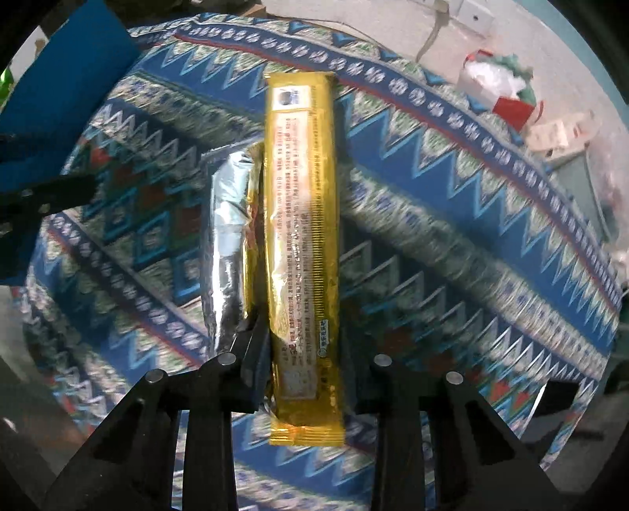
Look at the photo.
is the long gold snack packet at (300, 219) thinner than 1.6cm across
no

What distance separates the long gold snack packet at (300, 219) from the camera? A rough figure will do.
The depth is 11cm.

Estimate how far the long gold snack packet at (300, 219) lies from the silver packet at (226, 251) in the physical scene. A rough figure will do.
The distance is about 4cm.

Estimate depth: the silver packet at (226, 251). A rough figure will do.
Looks like 11cm.

